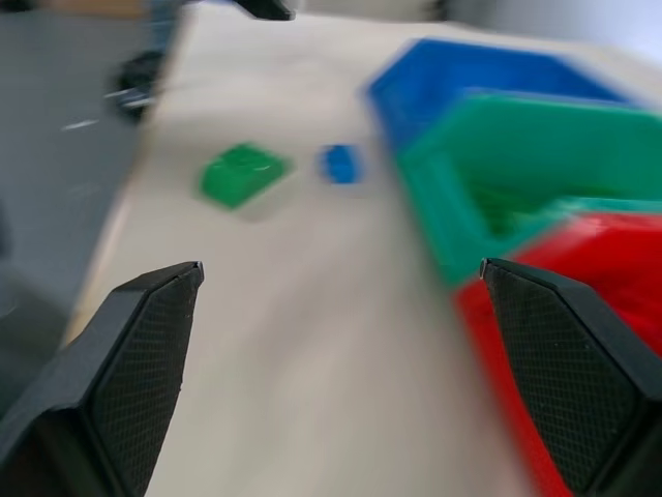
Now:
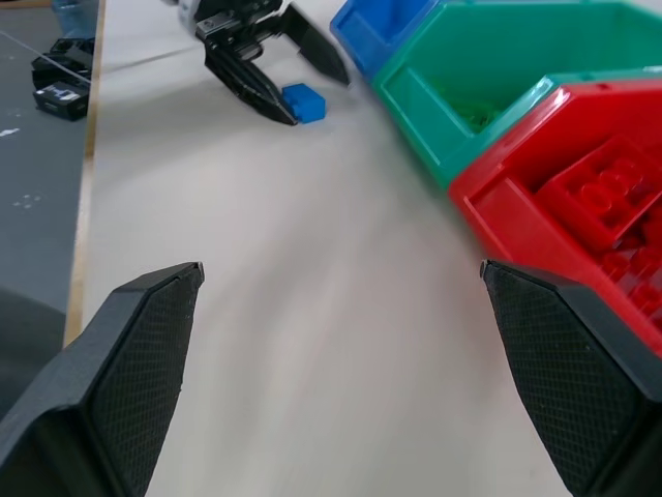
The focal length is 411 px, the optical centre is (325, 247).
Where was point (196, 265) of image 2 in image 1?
on the gripper
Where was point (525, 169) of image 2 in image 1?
hidden
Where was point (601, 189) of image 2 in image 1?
hidden
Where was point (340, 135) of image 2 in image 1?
[366, 199]
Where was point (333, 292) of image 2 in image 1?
[319, 368]
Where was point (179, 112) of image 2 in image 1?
[217, 150]
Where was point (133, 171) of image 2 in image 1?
[160, 203]
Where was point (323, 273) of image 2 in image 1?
[313, 345]
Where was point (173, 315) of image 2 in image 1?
on the gripper
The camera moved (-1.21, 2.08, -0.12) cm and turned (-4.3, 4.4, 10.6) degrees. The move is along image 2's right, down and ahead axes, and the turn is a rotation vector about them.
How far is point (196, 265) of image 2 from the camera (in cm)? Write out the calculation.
Match in image 1: it moves with the camera, so can't triangulate
Depth by eye ≈ 9.8 cm
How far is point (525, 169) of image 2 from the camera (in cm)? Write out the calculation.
Match in image 1: hidden, so can't triangulate
Depth by eye ≈ 18.9 cm
